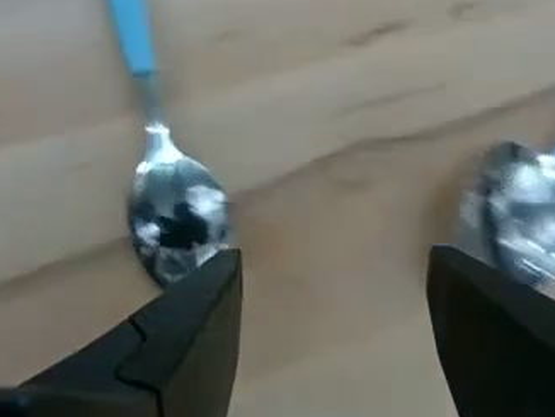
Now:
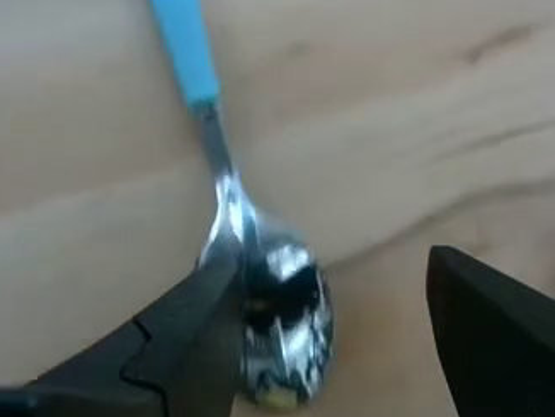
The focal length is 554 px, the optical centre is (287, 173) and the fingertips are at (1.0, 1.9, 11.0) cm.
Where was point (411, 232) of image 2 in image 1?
[304, 170]
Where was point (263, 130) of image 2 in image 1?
[190, 94]
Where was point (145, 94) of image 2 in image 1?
[100, 66]
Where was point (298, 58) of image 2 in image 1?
[224, 42]
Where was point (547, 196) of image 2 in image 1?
[413, 146]
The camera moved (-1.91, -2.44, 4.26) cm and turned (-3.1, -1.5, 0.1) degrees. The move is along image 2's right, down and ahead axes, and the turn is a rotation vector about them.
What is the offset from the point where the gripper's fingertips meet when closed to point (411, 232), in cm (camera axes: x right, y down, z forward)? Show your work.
Same point in image 1: (304, 170)
Lens distortion: small
With the camera's turn undone = (304, 170) rotated by (3.1, 1.5, -0.1) degrees = (319, 140)
Parallax in x = 319 − 411 = -92 px
Pixels from centre = 319 − 287 = 32 px
Depth = (focal length × move right − pixels from centre × move ahead) ÷ parallax = (554 × (-1.91) − 32 × 4.26) ÷ (-92) = (-1058.14 − 136.32) ÷ (-92) = -1194.46 ÷ (-92) = 13.0 cm
Right of the camera = (x − centre x) × depth ÷ focal length = (411 − 287) × 13.0 ÷ 554 = 2.9 cm
Down from the camera = (y − centre y) × depth ÷ focal length = (232 − 173) × 13.0 ÷ 554 = 1.4 cm
Offset = (right, down, depth) − fingertips = (2.9, 1.4, 13.0) − (1.0, 1.9, 11.0) = (1.9, -0.5, 2.0) cm
Between the fingers? no
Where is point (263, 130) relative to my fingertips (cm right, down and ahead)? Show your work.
Same point in image 1: (190, 94)
Lens distortion: small
With the camera's turn undone = (190, 94) rotated by (3.1, 1.5, -0.1) degrees = (204, 64)
Parallax in y = 64 − 130 = -66 px
Pixels from centre = 64 − 173 = -109 px
Depth = (focal length × move down − pixels from centre × move ahead) ÷ parallax = (554 × (-2.44) − (-109) × 4.26) ÷ (-66) = (-1351.76 − (-464.34)) ÷ (-66) = -887.42 ÷ (-66) = 13.4 cm
Right of the camera = (x − centre x) × depth ÷ focal length = (263 − 287) × 13.4 ÷ 554 = -0.6 cm
Down from the camera = (y − centre y) × depth ÷ focal length = (130 − 173) × 13.4 ÷ 554 = -1.0 cm
Offset = (right, down, depth) − fingertips = (-0.6, -1.0, 13.4) − (1.0, 1.9, 11.0) = (-1.6, -2.9, 2.4) cm
Between the fingers? no
